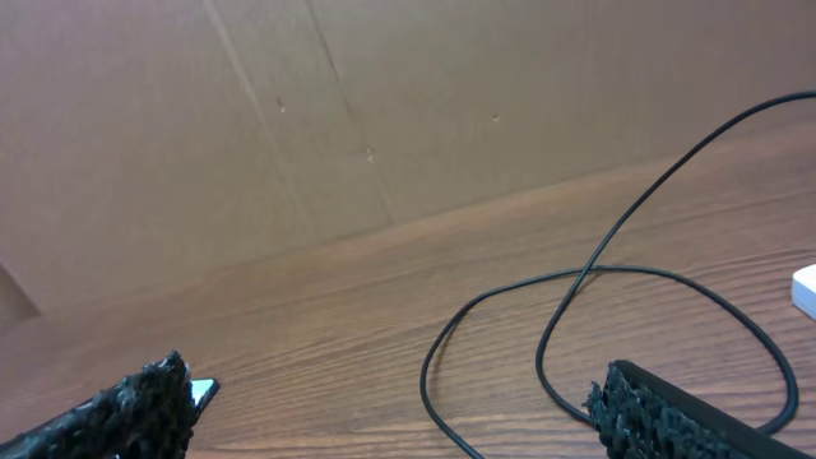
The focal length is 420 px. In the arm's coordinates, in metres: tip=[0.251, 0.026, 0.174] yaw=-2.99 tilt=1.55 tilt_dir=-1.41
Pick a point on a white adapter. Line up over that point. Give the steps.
White adapter: pixel (803, 292)
Spot straight below the gripper: below the picture
Offset right in the picture ≈ 0.227 m
Offset up in the picture ≈ 0.164 m
Picture right, in the arm's axes = (cos(yaw), sin(yaw)) = (cos(-2.99), sin(-2.99)) = (-0.989, -0.151)
Picture up, in the arm's axes = (-sin(yaw), cos(yaw)) = (0.151, -0.989)
Move = offset right × picture right + offset up × picture up = 0.227 × (-0.989, -0.151) + 0.164 × (0.151, -0.989) = (-0.200, -0.196) m
Goal = tip + move = (0.251, 0.026) + (-0.200, -0.196) = (0.051, -0.170) m
Length of the move = √((-0.200)² + (-0.196)²) = 0.280 m
Lined up already (within 0.02 m)? 0.280 ≥ 0.02, so no
